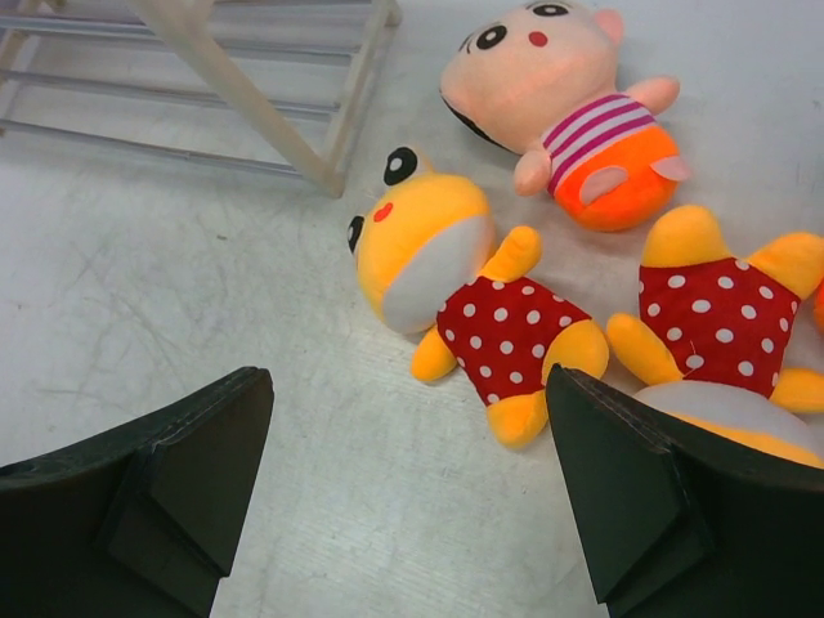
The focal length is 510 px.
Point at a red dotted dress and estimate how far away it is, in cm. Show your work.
Location: (498, 327)
Endpoints: (470, 380), (535, 284)
Size in the image = √((535 − 470)² + (380 − 284)²) = 116 px
Real size ≈ 7.3 cm
Distance = focal length × real size ÷ size in the image = 510 × 7.3 ÷ 116 = 32.1 cm
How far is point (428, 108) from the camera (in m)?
0.428
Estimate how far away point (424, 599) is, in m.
0.335
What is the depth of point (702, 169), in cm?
35.5
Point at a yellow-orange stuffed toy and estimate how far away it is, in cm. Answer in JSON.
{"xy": [708, 340], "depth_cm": 26.8}
